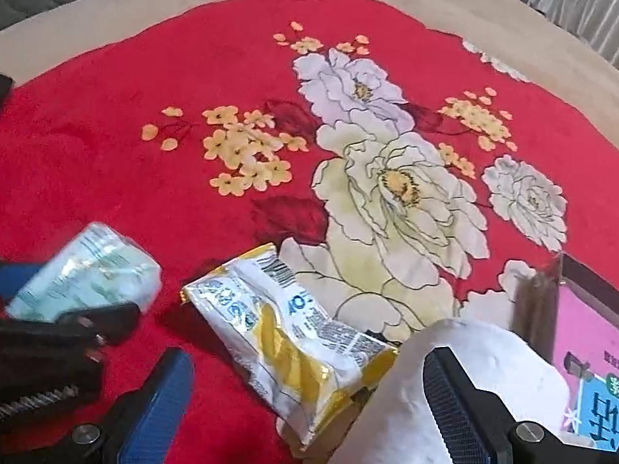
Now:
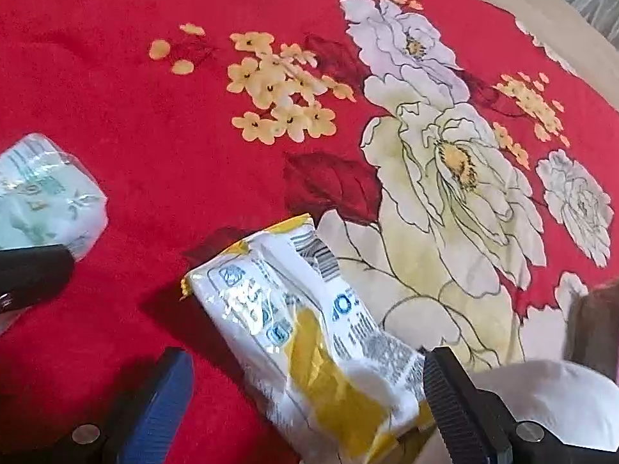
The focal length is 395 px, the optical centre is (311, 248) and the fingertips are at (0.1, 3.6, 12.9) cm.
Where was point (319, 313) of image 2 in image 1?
[276, 307]
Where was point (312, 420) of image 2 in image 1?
[281, 384]
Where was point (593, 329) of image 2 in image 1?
[541, 304]
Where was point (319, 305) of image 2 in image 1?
[276, 302]
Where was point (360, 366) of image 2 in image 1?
[313, 343]
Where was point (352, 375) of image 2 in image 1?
[305, 347]
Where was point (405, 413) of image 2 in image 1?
[348, 373]
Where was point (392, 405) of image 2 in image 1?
[336, 367]
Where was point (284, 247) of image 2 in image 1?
[251, 267]
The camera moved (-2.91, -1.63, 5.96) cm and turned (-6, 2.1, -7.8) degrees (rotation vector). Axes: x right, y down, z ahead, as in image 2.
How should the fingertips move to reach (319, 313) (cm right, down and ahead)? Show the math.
Same point in image 1: (276, 307)
Lens distortion: small
Corrected for the turn = (276, 307) rotated by (6, -2.1, 7.8) degrees = (257, 259)
Shift in x = 257 - 319 = -62 px
Pixels from centre = 257 - 311 = -54 px
Depth = (focal length * move right - pixels from centre * move ahead) / shift = (395 * (-2.91) - (-54) * 5.96) / (-62) = (-1149.45 - (-321.84)) / (-62) = -827.61 / (-62) = 13.3 cm
Right of the camera = (x - centre x) * depth / focal length = (319 - 311) * 13.3 / 395 = 0.3 cm
Down from the camera = (y - centre y) * depth / focal length = (313 - 248) * 13.3 / 395 = 2.2 cm
From the fingertips = (right, down, depth) - fingertips = (0.3, 2.2, 13.3) - (0.1, 3.6, 12.9) = (0.2, -1.4, 0.4) cm
Would the fingertips close on that exact spot? maybe
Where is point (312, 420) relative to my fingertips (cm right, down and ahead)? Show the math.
Same point in image 1: (281, 384)
Lens distortion: small
Corrected for the turn = (281, 384) rotated by (6, -2.1, 7.8) degrees = (253, 334)
Shift in y = 334 - 420 = -86 px
Pixels from centre = 334 - 248 = 86 px
Depth = (focal length * move down - pixels from centre * move ahead) / shift = (395 * (-1.63) - 86 * 5.96) / (-86) = (-643.85 - 512.56) / (-86) = -1156.41 / (-86) = 13.4 cm
Right of the camera: about 0.0 cm
Down from the camera: about 6.3 cm
From the fingertips = (right, down, depth) - fingertips = (0.0, 6.3, 13.4) - (0.1, 3.6, 12.9) = (-0.1, 2.7, 0.5) cm
Would the fingertips close on that exact spot? no
